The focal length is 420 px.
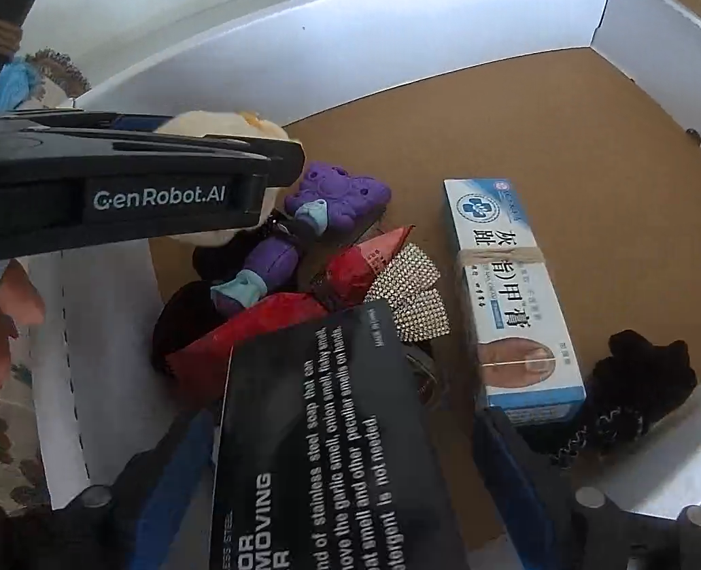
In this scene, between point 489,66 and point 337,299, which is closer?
point 337,299

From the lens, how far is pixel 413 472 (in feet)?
0.296

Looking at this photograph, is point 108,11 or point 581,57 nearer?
point 581,57

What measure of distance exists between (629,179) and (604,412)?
178mm

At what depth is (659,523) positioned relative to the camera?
0.060m

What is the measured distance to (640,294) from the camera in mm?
200

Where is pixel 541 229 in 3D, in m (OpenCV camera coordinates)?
(0.111, -0.033, 0.224)

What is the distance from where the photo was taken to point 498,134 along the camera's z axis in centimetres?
26.1

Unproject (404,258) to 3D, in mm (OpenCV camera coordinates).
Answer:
(23, -11, 173)

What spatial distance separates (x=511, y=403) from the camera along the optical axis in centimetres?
13.5

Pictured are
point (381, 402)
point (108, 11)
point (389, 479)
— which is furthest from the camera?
point (108, 11)

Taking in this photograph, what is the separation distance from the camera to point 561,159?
24.8cm

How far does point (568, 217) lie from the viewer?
22.7 cm

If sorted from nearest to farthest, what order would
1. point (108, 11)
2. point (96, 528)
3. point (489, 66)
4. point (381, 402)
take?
point (96, 528) < point (381, 402) < point (489, 66) < point (108, 11)

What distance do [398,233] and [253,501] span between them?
0.405 ft

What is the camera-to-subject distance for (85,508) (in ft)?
0.210

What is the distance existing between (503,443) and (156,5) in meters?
1.905

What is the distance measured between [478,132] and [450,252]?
104mm

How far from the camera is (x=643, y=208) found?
22.6 centimetres

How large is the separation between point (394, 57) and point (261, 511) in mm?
285

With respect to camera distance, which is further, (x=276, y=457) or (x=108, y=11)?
(x=108, y=11)

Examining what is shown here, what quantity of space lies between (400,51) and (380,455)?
0.878 ft

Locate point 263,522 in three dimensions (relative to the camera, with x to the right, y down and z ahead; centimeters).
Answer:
(-2.0, 5.5, 8.5)
